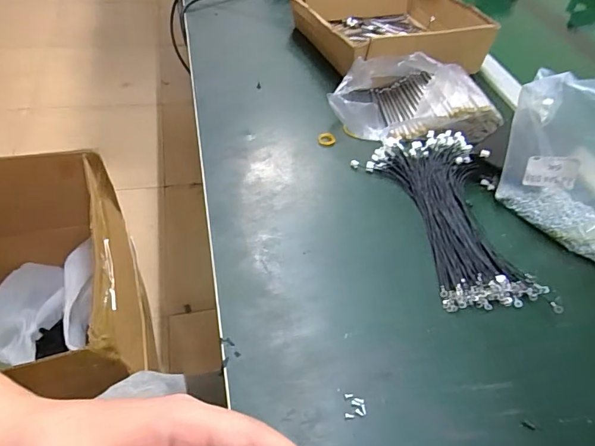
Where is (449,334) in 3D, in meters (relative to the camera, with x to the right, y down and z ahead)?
(0.116, 0.085, 0.325)

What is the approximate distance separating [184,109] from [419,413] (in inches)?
64.51

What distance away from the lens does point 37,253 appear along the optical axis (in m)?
0.88

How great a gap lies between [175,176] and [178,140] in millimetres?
184

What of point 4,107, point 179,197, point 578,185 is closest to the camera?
point 578,185

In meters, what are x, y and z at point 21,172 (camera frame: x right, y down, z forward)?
(-0.480, -0.088, 0.744)

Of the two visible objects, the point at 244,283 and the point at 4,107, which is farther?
the point at 4,107

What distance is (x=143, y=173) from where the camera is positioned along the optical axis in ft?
4.74

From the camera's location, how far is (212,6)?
0.67m

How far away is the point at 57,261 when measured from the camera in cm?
91.2

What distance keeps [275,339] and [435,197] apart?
213 mm

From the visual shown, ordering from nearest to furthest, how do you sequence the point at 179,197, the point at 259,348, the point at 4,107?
the point at 259,348, the point at 179,197, the point at 4,107

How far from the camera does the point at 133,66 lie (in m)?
1.83

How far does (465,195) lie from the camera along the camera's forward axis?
16.76 inches

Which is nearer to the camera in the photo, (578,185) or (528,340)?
(528,340)

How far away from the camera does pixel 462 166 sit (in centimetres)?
44.0

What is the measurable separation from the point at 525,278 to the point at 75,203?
788 millimetres

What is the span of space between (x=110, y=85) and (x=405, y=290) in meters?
1.74

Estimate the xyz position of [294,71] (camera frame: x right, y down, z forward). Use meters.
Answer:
(-0.004, -0.201, 0.565)

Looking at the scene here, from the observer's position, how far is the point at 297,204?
0.40 metres

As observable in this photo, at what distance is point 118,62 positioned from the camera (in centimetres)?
183.8

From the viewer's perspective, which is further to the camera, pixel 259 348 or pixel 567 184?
pixel 567 184

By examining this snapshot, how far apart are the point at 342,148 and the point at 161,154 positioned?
117.8cm
